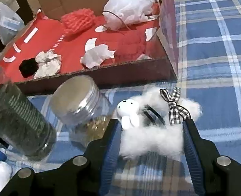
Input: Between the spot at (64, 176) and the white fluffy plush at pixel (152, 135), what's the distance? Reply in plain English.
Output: The distance of the spot at (64, 176) from the white fluffy plush at pixel (152, 135) is about 63 millimeters.
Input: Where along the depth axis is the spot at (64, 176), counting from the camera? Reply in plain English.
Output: The picture puts the spot at (64, 176) at a depth of 74 millimeters.
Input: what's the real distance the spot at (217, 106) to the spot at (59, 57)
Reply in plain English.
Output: The straight-line distance between the spot at (217, 106) and the spot at (59, 57) is 272 millimeters.
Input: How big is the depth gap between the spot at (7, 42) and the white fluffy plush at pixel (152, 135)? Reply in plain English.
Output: The extra depth of the spot at (7, 42) over the white fluffy plush at pixel (152, 135) is 1011 millimeters.
